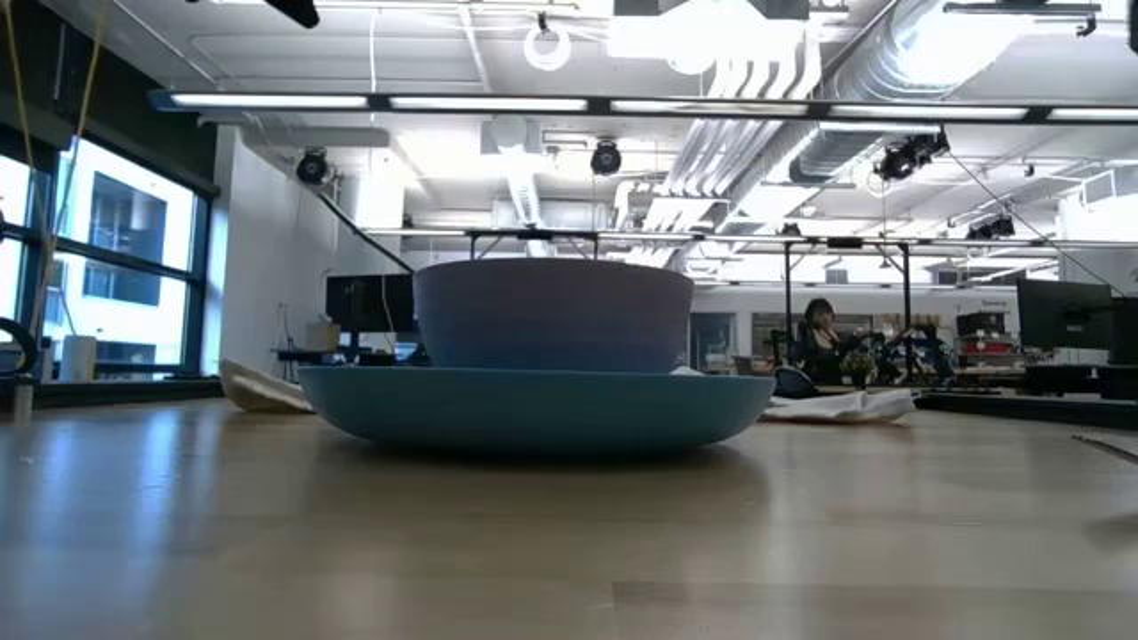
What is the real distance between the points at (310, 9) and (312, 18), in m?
0.006
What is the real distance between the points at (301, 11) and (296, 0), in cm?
0.8
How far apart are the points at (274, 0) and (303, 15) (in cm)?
2.2
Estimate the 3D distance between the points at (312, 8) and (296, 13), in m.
0.013
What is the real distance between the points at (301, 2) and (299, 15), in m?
0.009
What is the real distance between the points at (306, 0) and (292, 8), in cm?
1.3
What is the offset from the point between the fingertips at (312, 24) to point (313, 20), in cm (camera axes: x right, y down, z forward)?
0.3, -0.1, -0.4
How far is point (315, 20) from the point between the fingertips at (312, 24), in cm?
0.5
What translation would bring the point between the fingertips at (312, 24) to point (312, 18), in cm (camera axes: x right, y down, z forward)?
0.2, -0.2, -0.5
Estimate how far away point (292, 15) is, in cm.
46.6
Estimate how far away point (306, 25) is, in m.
0.470
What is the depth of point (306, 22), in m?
0.467
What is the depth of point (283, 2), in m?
0.456
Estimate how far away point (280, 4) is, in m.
0.459
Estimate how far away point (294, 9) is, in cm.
46.0
